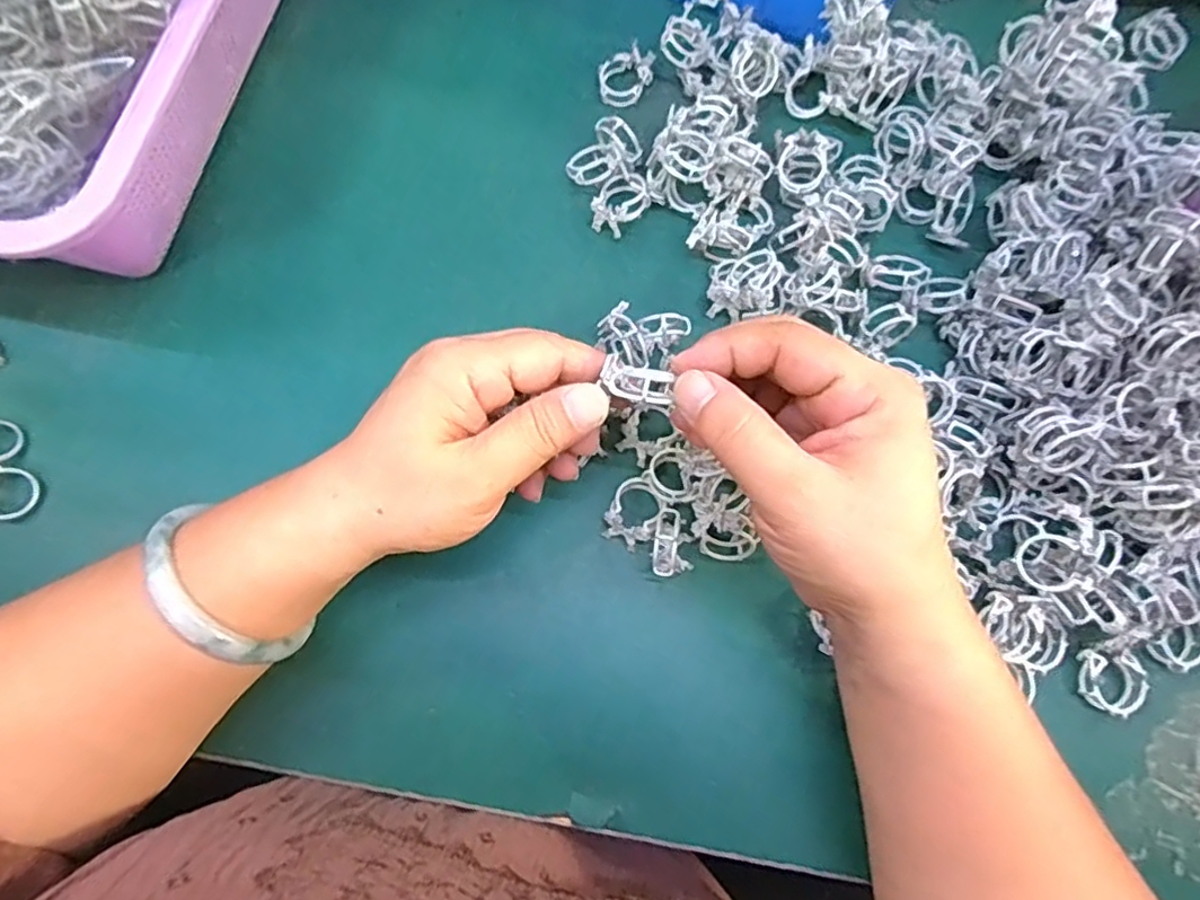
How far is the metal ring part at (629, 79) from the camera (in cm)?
36.7
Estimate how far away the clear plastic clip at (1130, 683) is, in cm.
28.9
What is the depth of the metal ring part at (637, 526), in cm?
30.3
